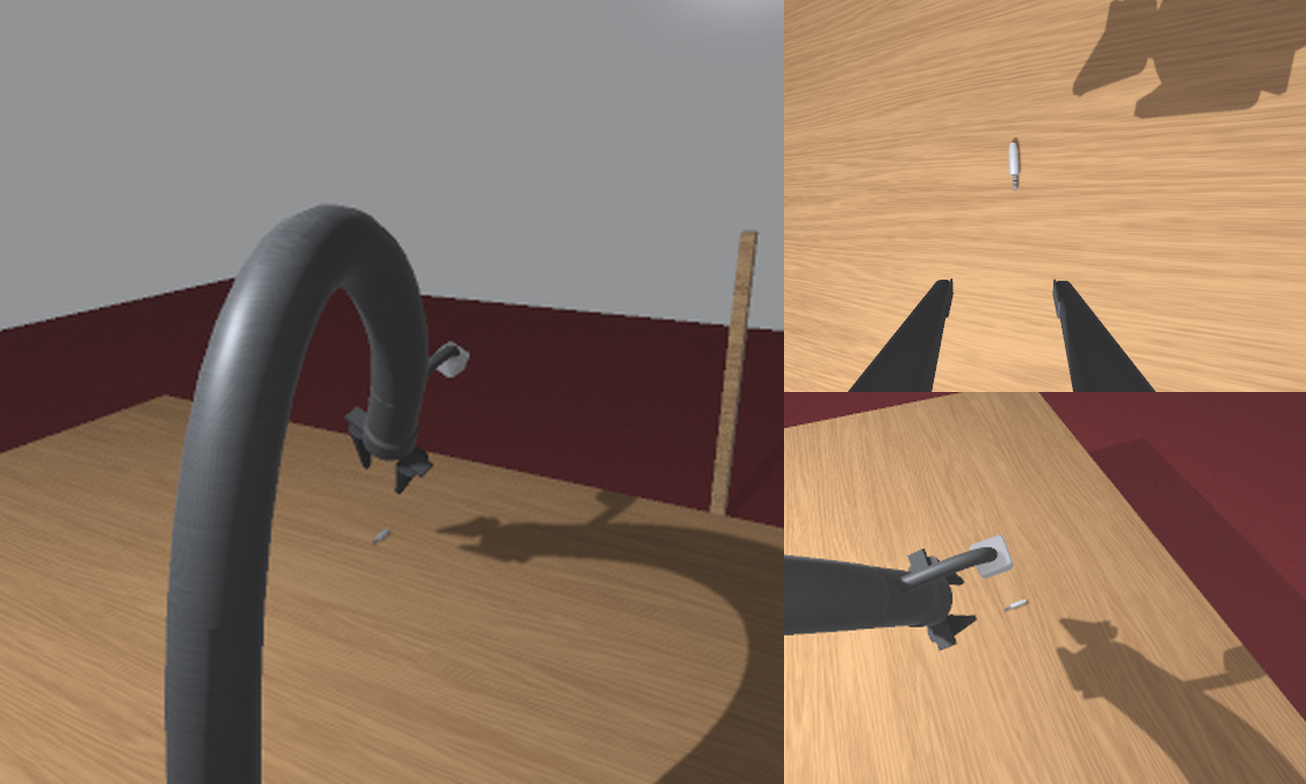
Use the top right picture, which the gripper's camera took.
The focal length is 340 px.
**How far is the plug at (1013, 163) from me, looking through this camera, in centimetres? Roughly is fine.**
29

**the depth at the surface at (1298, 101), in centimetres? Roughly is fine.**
24

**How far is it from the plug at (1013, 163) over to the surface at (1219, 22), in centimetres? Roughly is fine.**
19

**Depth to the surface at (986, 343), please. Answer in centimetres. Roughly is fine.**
30

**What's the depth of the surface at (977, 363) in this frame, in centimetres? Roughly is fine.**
30

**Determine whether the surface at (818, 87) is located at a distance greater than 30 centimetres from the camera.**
yes

